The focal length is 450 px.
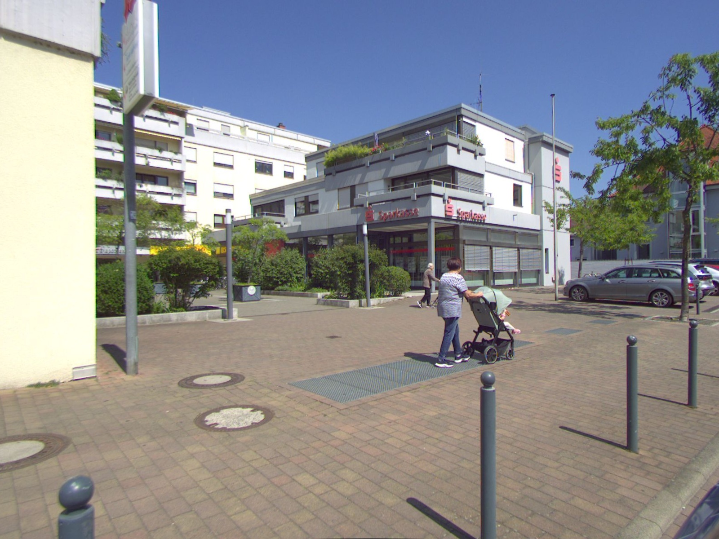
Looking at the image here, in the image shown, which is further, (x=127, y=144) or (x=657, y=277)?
(x=657, y=277)

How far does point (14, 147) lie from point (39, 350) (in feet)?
7.43

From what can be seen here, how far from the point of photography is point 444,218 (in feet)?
69.6

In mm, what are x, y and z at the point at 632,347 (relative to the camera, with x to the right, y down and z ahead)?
(4926, 1347, 7928)

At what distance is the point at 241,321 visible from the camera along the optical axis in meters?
12.1

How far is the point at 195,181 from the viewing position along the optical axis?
3886 cm

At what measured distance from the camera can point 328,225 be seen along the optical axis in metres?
26.1

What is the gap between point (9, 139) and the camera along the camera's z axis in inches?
202

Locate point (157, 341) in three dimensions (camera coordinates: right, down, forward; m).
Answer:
(-3.79, 1.30, 8.48)

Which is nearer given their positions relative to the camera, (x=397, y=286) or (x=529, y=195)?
(x=397, y=286)

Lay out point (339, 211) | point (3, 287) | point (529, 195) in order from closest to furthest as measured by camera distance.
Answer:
point (3, 287) → point (339, 211) → point (529, 195)

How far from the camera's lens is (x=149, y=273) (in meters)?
12.8

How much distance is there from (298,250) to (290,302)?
11.3 meters

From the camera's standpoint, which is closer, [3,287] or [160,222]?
[3,287]

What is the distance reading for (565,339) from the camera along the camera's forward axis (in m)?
8.66

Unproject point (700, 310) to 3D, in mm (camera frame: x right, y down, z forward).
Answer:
(10661, 1222, 13677)

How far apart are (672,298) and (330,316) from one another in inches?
465

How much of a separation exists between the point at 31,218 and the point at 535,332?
29.4 feet

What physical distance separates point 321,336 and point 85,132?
5.21 meters

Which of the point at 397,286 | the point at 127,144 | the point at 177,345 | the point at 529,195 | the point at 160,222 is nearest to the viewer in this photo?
the point at 127,144

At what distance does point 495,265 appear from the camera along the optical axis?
24160 millimetres

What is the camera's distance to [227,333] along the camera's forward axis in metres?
9.41

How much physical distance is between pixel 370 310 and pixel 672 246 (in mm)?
30550
